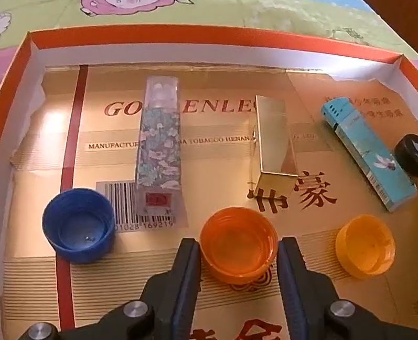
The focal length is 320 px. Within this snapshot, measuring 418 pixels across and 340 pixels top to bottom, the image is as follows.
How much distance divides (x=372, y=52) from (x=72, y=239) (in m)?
0.254

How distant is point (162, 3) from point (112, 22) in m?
0.062

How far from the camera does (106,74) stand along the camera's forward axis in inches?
7.91

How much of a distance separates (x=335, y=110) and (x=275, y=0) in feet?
0.719

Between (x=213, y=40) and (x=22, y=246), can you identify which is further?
(x=213, y=40)

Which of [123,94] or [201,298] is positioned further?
[123,94]

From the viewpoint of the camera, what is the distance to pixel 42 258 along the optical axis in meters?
0.122

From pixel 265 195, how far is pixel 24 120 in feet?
0.468

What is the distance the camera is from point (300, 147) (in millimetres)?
182

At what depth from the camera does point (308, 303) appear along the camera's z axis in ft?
0.255

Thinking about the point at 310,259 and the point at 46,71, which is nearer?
the point at 310,259

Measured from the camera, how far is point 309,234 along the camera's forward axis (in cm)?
14.7

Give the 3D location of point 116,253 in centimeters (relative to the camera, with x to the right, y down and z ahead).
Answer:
(-3.9, 3.5, 12.9)

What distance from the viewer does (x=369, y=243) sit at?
0.140 metres

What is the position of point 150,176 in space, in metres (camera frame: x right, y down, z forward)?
(-0.024, 0.003, 0.131)

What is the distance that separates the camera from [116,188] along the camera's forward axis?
148 mm

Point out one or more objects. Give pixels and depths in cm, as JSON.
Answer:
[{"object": "blue cap", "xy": [78, 225], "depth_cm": 12.8}, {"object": "black cap", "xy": [415, 155], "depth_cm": 17.8}, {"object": "floral box", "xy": [160, 155], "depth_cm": 13.9}, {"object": "big orange cap", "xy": [240, 242], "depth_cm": 12.5}, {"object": "gold box", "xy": [275, 147], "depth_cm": 15.2}, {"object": "small orange cap", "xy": [365, 246], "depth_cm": 13.9}]

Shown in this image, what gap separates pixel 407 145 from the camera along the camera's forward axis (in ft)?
0.596
